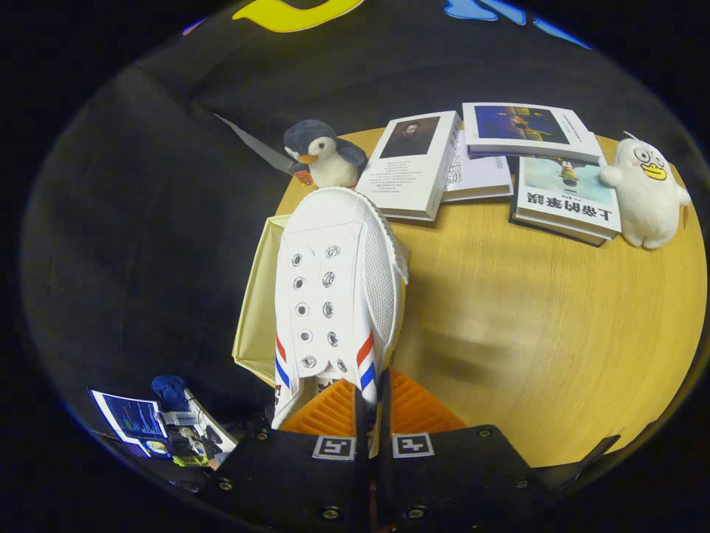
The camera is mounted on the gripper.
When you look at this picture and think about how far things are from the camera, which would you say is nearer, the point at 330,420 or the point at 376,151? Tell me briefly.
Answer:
The point at 330,420.
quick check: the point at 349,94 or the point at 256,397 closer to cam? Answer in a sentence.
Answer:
It looks like the point at 349,94 is nearer.
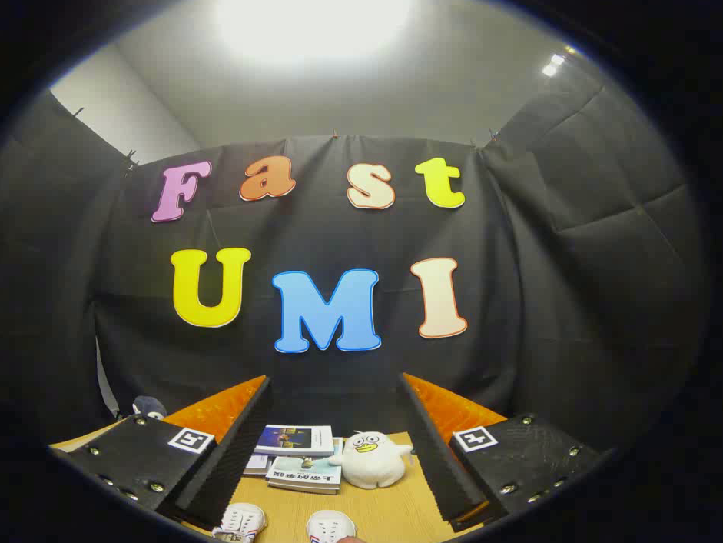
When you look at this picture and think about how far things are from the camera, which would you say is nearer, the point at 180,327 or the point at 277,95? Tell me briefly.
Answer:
The point at 180,327.
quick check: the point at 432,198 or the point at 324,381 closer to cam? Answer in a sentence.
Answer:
It looks like the point at 324,381 is nearer.
